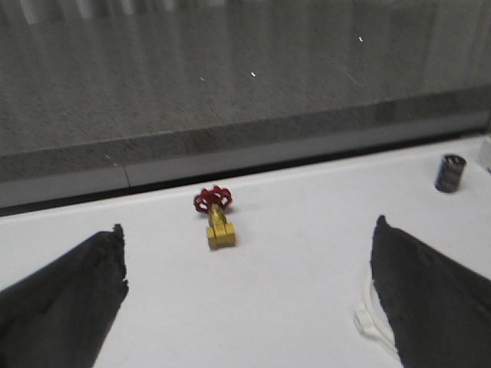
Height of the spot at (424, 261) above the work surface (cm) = 28.6
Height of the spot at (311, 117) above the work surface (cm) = 9.1
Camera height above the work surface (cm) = 35.6
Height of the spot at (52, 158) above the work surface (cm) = 8.6
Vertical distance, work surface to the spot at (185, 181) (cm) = 0.0
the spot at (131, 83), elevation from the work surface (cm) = 10.1
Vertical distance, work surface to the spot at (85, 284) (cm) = 28.5
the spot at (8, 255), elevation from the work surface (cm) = 0.0
